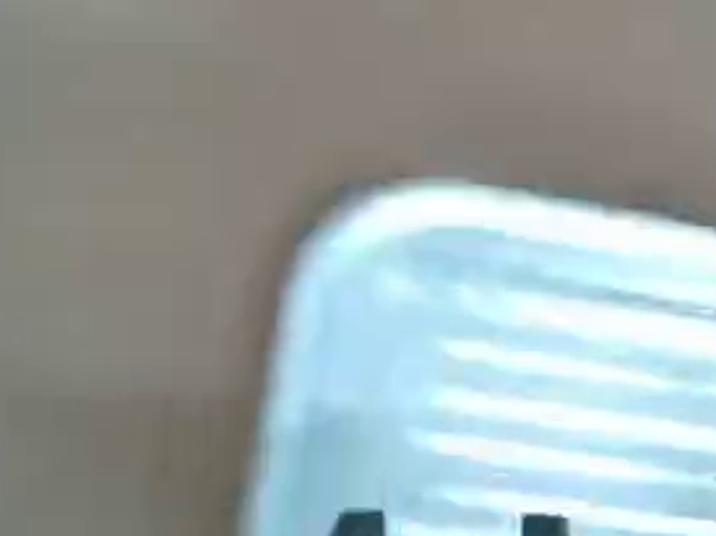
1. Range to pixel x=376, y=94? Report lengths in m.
0.195 m
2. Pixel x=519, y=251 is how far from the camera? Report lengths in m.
0.191 m
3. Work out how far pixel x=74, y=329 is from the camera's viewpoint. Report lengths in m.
0.205 m
